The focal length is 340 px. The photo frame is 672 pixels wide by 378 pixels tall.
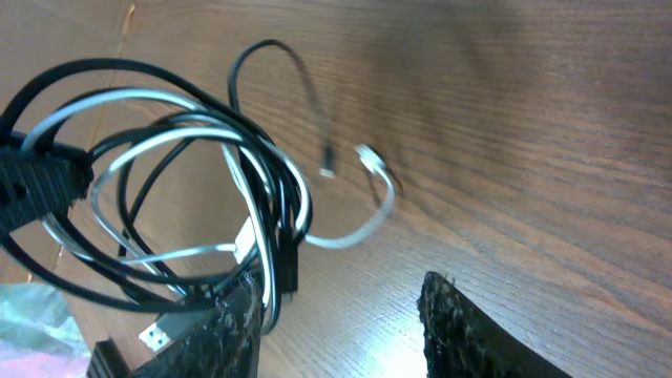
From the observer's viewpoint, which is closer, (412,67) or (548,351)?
(548,351)

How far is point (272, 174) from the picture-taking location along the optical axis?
0.480 feet

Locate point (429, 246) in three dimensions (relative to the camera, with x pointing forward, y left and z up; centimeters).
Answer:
(27.5, -7.8, -4.8)

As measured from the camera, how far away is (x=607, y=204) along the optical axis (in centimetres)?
21.1

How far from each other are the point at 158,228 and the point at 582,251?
21.61 inches

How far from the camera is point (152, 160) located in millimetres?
587

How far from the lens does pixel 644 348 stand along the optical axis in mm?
192

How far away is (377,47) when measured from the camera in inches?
13.26

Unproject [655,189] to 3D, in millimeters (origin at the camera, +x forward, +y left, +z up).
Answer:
(199, -190, -1)

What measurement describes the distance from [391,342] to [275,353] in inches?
5.46

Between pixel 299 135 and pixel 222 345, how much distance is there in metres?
0.33

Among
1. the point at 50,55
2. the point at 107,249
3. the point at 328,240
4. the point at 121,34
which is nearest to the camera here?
the point at 328,240

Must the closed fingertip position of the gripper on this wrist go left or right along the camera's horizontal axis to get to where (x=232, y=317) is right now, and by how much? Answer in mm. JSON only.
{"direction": "left", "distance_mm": 21}

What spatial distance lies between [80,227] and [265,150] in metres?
0.81

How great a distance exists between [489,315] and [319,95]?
0.27 metres

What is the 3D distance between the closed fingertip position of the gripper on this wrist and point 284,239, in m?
0.06

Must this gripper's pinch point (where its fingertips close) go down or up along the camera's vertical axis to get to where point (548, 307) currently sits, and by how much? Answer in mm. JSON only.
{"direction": "down", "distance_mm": 44}

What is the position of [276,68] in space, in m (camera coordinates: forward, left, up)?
(0.426, 0.070, 0.148)

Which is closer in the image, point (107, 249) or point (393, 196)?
point (393, 196)

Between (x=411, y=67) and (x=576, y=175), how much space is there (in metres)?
0.16

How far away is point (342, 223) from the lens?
1.079 feet

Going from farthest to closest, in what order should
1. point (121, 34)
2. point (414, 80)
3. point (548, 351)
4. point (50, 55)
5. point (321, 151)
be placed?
point (121, 34) > point (50, 55) > point (321, 151) > point (414, 80) > point (548, 351)

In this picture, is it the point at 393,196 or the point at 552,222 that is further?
the point at 393,196

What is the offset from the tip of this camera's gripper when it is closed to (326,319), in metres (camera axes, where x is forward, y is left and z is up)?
(0.229, 0.006, -0.091)

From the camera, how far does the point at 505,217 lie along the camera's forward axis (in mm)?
244

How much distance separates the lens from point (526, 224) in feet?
0.77

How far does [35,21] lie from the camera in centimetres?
66.2
